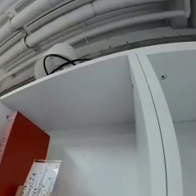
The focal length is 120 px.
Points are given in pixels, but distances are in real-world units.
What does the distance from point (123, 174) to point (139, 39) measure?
2.873 feet

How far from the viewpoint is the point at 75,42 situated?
86.9 cm

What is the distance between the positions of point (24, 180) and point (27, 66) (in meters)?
0.970

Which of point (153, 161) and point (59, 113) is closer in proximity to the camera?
point (153, 161)

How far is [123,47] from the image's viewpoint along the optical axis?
907mm

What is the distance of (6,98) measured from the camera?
1.064 ft

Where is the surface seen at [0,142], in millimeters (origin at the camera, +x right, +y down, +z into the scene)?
(-252, 103, 243)

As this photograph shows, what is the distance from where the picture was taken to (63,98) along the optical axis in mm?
336

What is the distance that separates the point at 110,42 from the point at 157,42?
0.312 metres

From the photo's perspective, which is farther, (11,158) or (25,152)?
(25,152)

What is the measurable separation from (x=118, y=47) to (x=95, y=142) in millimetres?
735

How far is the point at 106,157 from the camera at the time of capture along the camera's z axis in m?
0.361

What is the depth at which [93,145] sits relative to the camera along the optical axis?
0.399 meters

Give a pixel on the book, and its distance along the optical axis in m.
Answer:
(15,159), 0.239 m

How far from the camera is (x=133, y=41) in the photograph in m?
0.915

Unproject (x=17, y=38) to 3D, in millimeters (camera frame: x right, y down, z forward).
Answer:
(-749, -667, 1110)

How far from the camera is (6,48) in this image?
3.828 ft

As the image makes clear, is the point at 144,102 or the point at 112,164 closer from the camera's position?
the point at 144,102
